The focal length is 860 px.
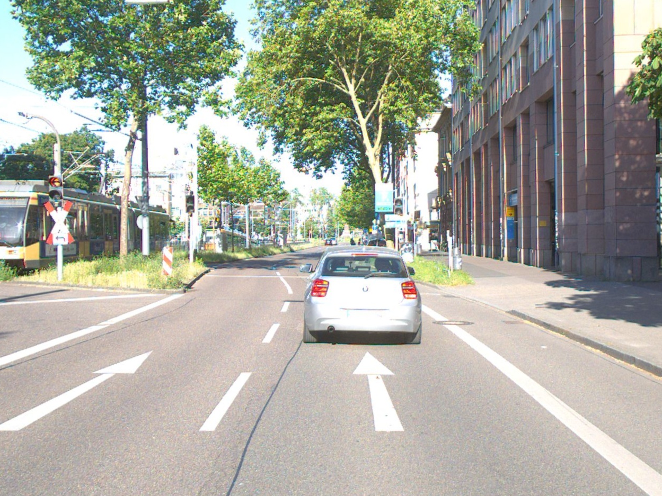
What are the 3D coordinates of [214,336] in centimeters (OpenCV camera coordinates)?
(-185, 134, 1382)

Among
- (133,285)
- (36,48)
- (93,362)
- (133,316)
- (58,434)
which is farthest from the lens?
(36,48)

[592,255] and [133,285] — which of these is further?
[592,255]

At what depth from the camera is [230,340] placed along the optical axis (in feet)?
43.3

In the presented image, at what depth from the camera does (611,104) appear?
86.1 ft

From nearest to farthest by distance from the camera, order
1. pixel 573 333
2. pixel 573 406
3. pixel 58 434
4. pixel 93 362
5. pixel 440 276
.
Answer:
pixel 58 434 → pixel 573 406 → pixel 93 362 → pixel 573 333 → pixel 440 276

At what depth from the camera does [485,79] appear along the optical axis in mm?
55859

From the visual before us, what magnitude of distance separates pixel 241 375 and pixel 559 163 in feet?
87.2

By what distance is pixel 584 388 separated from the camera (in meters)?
8.95

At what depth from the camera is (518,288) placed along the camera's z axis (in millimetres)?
25399

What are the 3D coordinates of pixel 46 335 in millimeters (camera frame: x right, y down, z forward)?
(-4472, 1322, 13845)

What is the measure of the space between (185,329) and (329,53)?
123 feet

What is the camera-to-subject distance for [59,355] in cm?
1149

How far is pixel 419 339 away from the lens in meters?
12.3

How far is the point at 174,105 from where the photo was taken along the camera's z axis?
32.0 meters

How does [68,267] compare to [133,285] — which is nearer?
[133,285]

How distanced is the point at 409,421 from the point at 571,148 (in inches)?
1096

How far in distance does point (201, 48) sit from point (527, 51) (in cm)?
1951

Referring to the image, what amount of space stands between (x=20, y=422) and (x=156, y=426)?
1176 mm

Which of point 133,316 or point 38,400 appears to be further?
point 133,316

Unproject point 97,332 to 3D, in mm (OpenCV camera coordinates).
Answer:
(-3819, 1315, 14340)

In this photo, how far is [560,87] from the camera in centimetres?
3351

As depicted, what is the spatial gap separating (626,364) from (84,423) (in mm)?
6768
